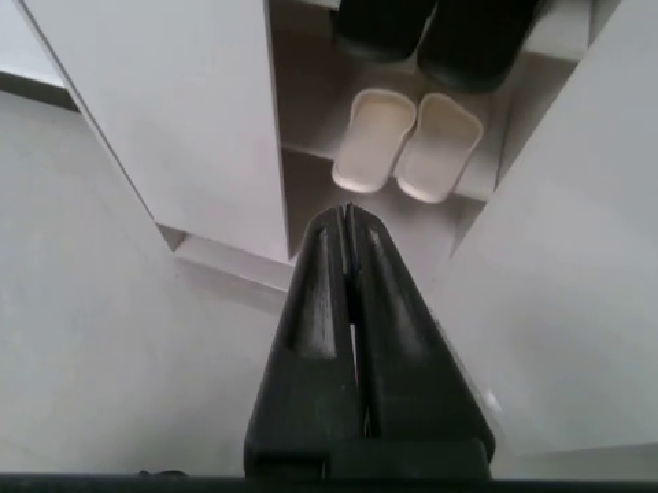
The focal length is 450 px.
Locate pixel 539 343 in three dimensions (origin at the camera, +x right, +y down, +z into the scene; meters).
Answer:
(0.249, 0.115, 0.541)

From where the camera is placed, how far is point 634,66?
12.68 inches

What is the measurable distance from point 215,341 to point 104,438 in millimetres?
275

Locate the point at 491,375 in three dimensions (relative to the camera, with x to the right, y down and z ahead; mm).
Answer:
(243, 195, 683)

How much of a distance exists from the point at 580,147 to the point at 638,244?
0.304 ft

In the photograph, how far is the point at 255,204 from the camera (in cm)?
68.6

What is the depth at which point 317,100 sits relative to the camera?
2.226 ft

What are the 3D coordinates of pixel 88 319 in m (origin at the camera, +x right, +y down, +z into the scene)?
(-0.516, 0.157, 0.937)

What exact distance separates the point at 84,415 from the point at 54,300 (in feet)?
0.856

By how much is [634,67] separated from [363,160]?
347 millimetres

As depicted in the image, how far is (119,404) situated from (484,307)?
2.342 ft

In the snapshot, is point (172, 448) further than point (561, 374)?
Yes

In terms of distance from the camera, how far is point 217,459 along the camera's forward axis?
2.753 ft

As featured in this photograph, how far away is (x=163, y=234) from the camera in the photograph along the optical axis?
0.906m

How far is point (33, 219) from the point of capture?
1.030 m

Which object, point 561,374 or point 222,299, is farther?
point 222,299

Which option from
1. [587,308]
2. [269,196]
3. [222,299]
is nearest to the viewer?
[587,308]

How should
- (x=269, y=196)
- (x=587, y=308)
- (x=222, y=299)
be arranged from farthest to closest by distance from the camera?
(x=222, y=299) → (x=269, y=196) → (x=587, y=308)

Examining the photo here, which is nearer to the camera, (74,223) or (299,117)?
(299,117)

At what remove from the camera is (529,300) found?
1.739 feet

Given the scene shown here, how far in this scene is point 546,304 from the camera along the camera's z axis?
50.4 cm

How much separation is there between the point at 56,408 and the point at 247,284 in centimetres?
44.8

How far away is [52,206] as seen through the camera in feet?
3.428
